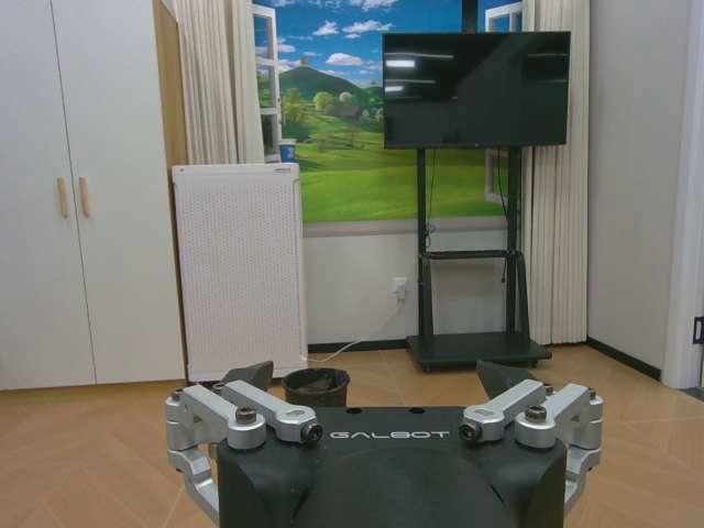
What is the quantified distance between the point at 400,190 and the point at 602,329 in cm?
137.2

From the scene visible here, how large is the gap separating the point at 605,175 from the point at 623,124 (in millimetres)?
267

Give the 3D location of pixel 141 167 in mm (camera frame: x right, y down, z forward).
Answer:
(-923, -443, 1863)

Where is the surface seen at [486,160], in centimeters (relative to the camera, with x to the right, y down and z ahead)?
(75.9, -63.4, 248.7)

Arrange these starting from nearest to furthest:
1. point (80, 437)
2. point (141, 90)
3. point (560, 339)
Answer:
point (80, 437)
point (141, 90)
point (560, 339)

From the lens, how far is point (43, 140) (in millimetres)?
1808

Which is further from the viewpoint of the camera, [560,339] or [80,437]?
[560,339]

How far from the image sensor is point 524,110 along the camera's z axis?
220.4 centimetres

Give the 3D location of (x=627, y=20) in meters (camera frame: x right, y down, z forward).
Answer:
(1.340, -1.228, 2.114)

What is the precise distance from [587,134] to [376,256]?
1.354 m

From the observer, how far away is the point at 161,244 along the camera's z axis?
1.916 m

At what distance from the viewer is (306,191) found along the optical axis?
242.4cm

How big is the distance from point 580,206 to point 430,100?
1.046 metres

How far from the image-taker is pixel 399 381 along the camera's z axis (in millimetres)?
2114

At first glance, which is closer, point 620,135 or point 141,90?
point 141,90

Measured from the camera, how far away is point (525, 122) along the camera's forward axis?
2.216 metres

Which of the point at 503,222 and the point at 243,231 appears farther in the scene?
the point at 503,222

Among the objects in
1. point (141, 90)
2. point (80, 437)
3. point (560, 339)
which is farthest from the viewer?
point (560, 339)

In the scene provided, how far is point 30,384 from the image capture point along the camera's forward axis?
1945 mm

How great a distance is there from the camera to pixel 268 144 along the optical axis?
7.771 feet

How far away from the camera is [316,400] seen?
4.536 ft

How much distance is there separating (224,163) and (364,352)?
51.38 inches

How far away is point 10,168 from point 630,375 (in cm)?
296.7
